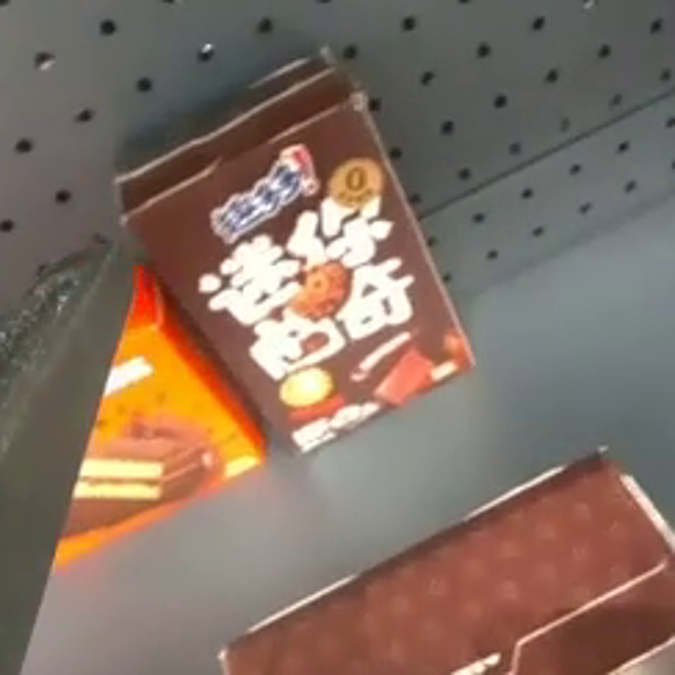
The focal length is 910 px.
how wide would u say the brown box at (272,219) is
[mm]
92 millimetres
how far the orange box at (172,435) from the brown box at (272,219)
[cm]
10.9 centimetres
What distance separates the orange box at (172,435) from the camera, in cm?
37.8 centimetres
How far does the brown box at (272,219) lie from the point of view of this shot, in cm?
32.9 centimetres
